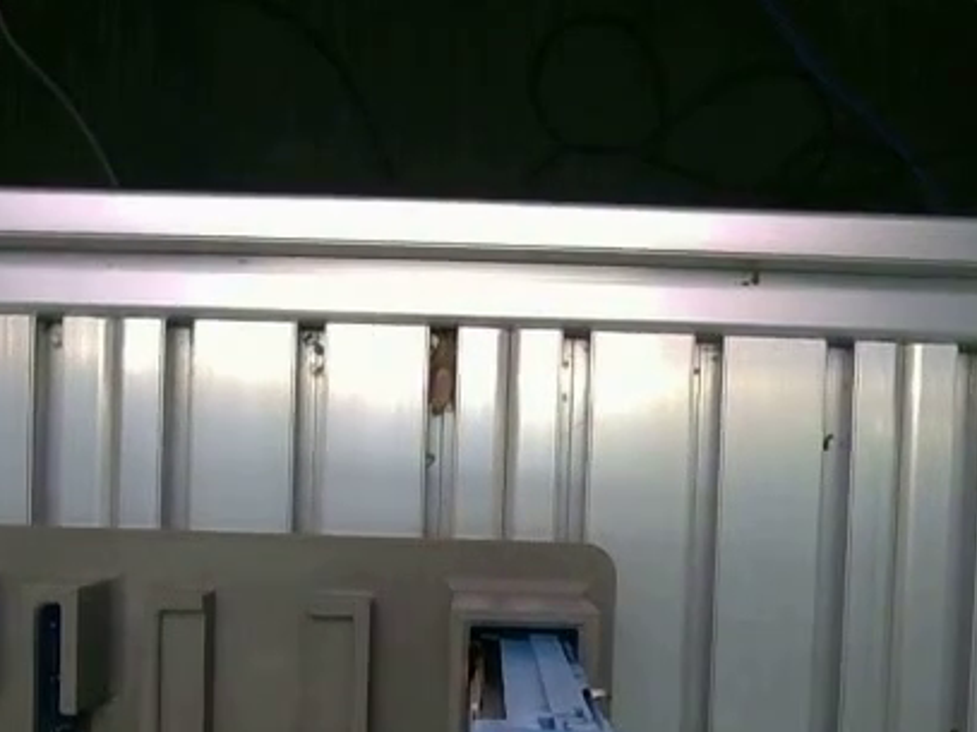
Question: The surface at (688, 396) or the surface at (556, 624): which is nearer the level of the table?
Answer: The surface at (688, 396) is lower.

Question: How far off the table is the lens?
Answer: It's 29 cm up.

